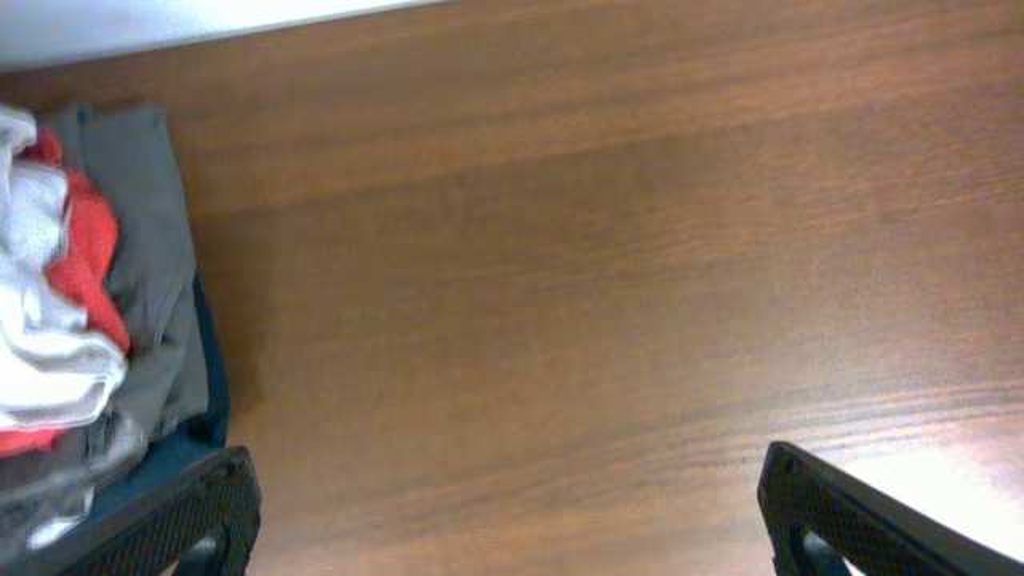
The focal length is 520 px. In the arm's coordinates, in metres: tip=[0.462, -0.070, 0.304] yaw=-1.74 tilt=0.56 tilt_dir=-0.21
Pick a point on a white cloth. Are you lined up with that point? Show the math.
White cloth: at (61, 362)
Where the gripper would land: (501, 374)
Offset right in the image ≈ -0.254 m
Offset up in the image ≈ 0.010 m
Image right, in the arm's axes = (cos(yaw), sin(yaw)) = (cos(-1.74), sin(-1.74)) = (-0.168, -0.986)
Image up, in the arm's axes = (-sin(yaw), cos(yaw)) = (0.986, -0.168)
Move = offset right * image right + offset up * image up = -0.254 * (-0.168, -0.986) + 0.010 * (0.986, -0.168) = (0.053, 0.249) m
Target = tip + move = (0.462, -0.070) + (0.053, 0.249) = (0.515, 0.179) m
Distance to move = sqrt(0.053^2 + 0.249^2) = 0.255 m
Lined up (within 0.02 m)? 0.255 >= 0.02, so no
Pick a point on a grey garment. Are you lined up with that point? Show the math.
Grey garment: at (116, 143)
Where the gripper would land: (501, 374)
Offset right in the image ≈ -0.280 m
Offset up in the image ≈ 0.165 m
Image right, in the arm's axes = (cos(yaw), sin(yaw)) = (cos(-1.74), sin(-1.74)) = (-0.168, -0.986)
Image up, in the arm's axes = (-sin(yaw), cos(yaw)) = (0.986, -0.168)
Move = offset right * image right + offset up * image up = -0.280 * (-0.168, -0.986) + 0.165 * (0.986, -0.168) = (0.210, 0.248) m
Target = tip + move = (0.462, -0.070) + (0.210, 0.248) = (0.672, 0.178) m
Distance to move = sqrt(0.210^2 + 0.248^2) = 0.325 m
Lined up (within 0.02 m)? 0.325 >= 0.02, so no
